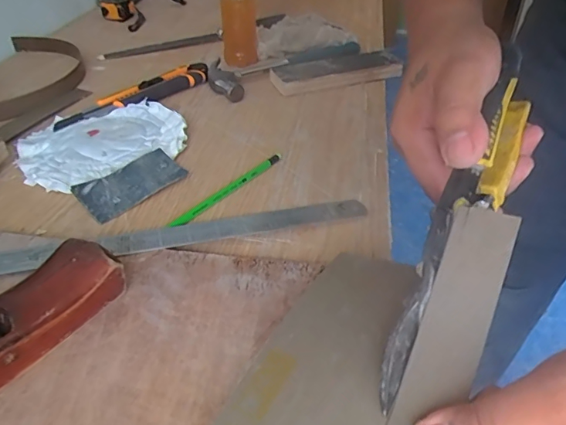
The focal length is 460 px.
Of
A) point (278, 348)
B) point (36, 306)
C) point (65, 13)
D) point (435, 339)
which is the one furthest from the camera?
point (65, 13)

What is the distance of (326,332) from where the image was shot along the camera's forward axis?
0.853 ft

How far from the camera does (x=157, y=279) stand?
1.097 feet

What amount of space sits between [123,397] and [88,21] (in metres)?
0.829

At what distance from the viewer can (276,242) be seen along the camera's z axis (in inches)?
14.95

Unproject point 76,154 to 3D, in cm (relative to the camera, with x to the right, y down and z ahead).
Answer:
(-21.6, -6.1, 47.4)

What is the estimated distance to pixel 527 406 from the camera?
0.569ft

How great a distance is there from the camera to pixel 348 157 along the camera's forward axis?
0.479 m

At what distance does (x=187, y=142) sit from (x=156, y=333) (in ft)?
0.840

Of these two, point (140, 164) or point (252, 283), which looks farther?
point (140, 164)

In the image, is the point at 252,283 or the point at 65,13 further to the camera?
the point at 65,13

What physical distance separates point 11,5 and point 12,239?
443 mm

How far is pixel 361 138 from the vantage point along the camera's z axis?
20.14 inches

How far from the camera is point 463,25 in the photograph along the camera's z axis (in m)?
0.284

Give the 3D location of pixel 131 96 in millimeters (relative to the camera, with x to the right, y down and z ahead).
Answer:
(-189, -144, 570)

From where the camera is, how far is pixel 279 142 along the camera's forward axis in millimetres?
510

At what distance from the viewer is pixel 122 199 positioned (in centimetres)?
42.4

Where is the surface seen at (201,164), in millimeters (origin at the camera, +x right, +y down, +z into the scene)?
(-84, -49, 473)

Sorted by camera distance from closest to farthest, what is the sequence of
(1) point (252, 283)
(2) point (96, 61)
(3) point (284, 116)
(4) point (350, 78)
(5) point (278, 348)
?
(5) point (278, 348), (1) point (252, 283), (3) point (284, 116), (4) point (350, 78), (2) point (96, 61)

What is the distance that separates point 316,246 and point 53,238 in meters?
0.219

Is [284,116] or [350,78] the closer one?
[284,116]

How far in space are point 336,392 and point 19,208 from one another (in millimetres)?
344

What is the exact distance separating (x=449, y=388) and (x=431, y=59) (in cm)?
18.4
